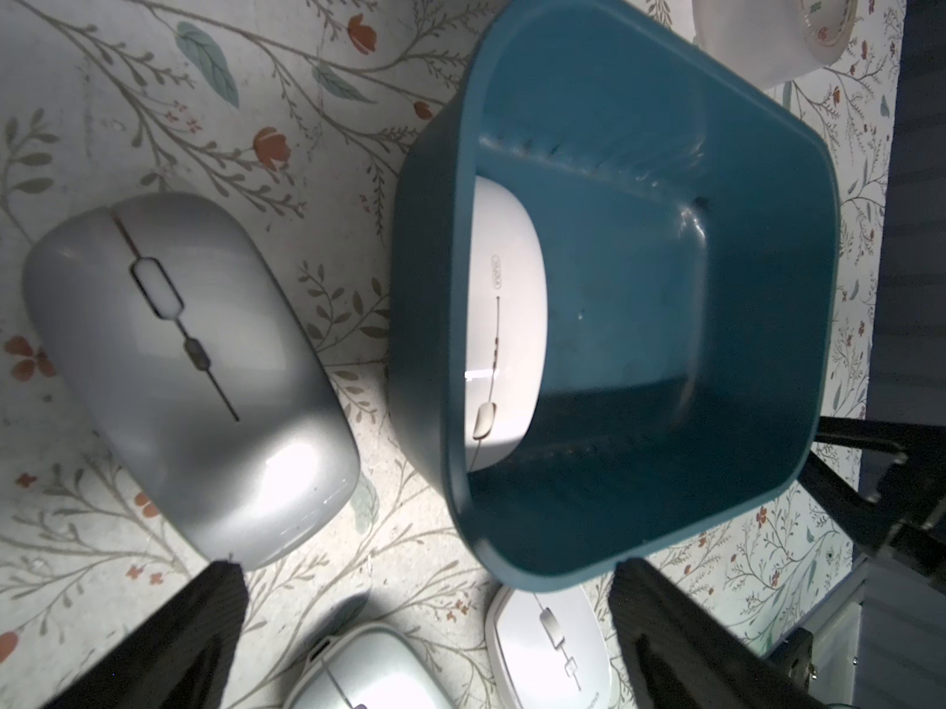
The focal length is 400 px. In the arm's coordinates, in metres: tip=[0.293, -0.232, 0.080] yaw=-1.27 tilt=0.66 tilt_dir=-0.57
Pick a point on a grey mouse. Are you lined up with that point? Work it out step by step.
Grey mouse: pixel (187, 374)
Spot straight below the gripper: (348, 501)
Gap right in the image ≈ -0.048 m
Gap up in the image ≈ 0.045 m
Image right, in the arm's axes = (cos(yaw), sin(yaw)) = (cos(-1.27), sin(-1.27)) = (0.296, -0.955)
Image up, in the arm's axes = (-sin(yaw), cos(yaw)) = (0.955, 0.296)
Move = gap right * image right + gap up * image up = -0.048 * (0.296, -0.955) + 0.045 * (0.955, 0.296) = (0.029, 0.059) m
New position = tip + move = (0.293, -0.232) + (0.029, 0.059) = (0.322, -0.173) m
Distance to move = sqrt(0.029^2 + 0.059^2) = 0.066 m
Lined up (within 0.02 m)? 0.066 >= 0.02, so no
